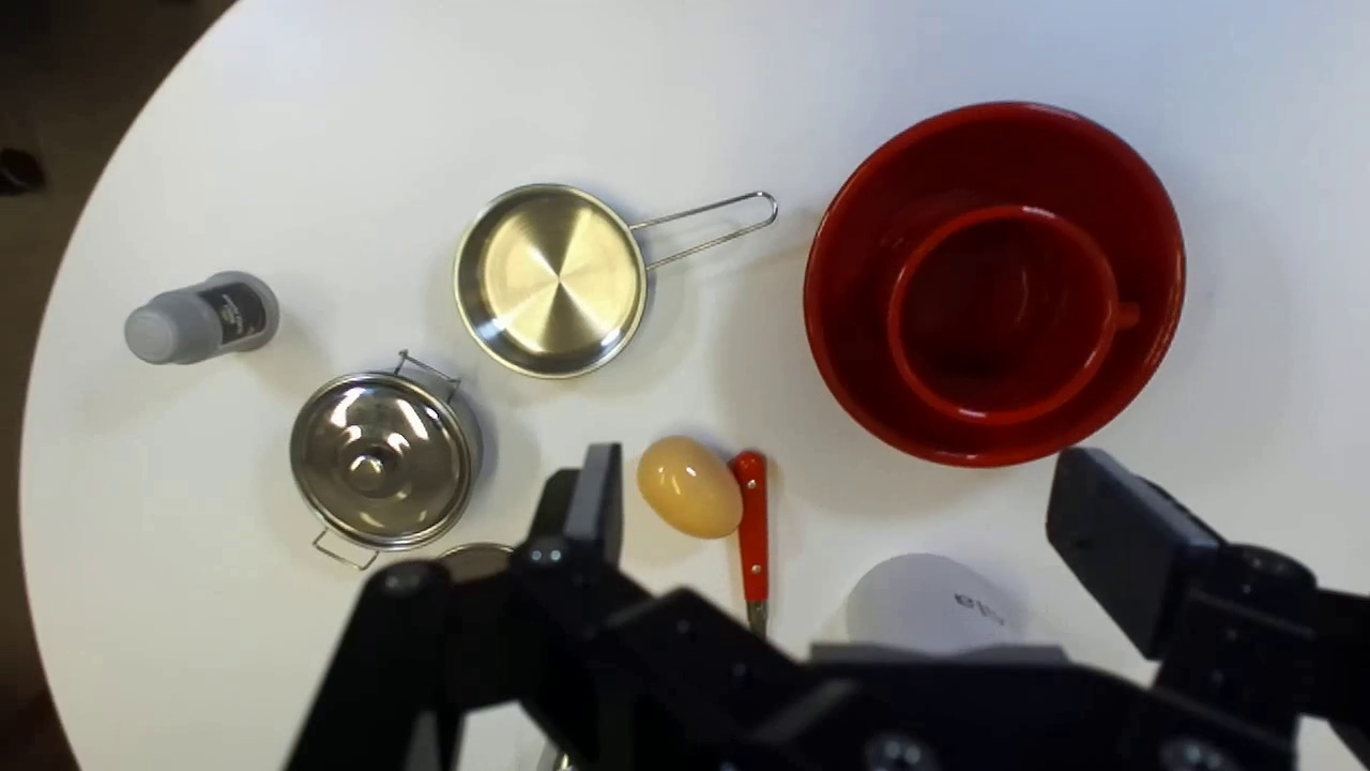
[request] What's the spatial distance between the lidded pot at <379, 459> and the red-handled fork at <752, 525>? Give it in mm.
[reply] about 203 mm
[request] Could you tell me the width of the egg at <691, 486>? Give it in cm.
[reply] about 4.3 cm
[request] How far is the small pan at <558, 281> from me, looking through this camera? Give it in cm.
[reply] about 41.2 cm
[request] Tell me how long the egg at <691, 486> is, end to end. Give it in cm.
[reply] about 6.3 cm
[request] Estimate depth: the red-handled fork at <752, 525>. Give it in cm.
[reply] about 43.5 cm
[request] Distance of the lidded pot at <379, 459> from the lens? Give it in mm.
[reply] about 415 mm
